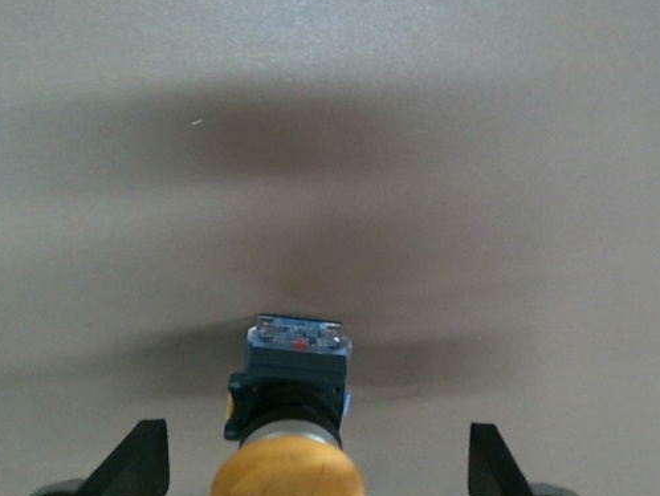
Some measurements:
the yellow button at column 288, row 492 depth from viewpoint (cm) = 12.4
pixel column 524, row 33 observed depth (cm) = 16.9
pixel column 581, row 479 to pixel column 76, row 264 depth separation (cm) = 4.3
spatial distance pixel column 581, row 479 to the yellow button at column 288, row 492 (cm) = 17.0
